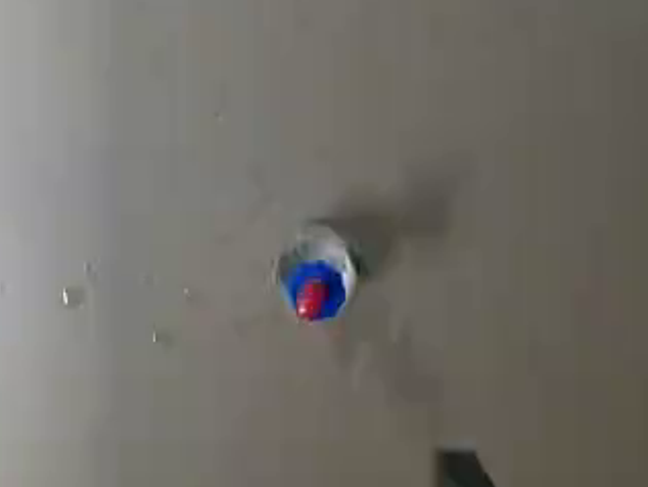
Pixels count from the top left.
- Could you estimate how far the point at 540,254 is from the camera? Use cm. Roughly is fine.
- 60 centimetres.
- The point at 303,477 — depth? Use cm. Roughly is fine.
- 62 centimetres.
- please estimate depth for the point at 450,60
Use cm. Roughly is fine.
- 57 centimetres.
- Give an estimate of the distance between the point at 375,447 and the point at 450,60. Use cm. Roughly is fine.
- 29 centimetres.
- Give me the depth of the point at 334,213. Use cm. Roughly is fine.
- 58 centimetres.
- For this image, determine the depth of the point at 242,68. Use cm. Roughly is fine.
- 56 centimetres.
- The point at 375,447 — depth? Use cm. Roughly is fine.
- 62 centimetres.
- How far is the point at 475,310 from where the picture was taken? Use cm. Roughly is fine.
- 60 centimetres.
